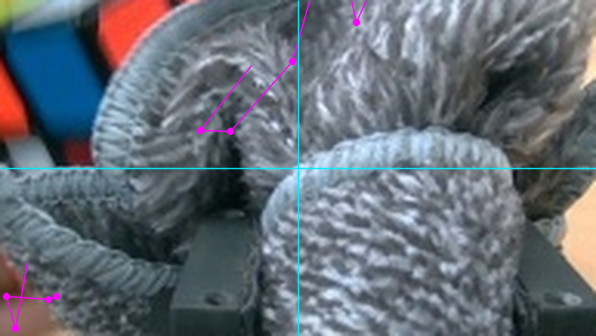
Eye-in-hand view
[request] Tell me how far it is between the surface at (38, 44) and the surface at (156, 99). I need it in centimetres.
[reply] 2.6 centimetres
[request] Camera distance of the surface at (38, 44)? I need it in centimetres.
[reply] 10.4 centimetres
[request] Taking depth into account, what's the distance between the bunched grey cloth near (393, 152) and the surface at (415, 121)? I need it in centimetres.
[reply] 0.8 centimetres
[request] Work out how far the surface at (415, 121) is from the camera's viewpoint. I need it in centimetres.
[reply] 8.9 centimetres
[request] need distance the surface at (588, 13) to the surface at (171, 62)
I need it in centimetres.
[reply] 5.5 centimetres
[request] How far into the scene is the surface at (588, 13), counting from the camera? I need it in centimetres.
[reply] 8.9 centimetres
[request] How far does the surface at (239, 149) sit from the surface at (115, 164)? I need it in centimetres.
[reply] 1.7 centimetres
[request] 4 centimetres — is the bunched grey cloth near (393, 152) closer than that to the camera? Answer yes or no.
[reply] no
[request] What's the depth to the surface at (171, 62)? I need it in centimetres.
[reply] 9.0 centimetres
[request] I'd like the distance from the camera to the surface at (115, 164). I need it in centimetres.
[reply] 9.2 centimetres
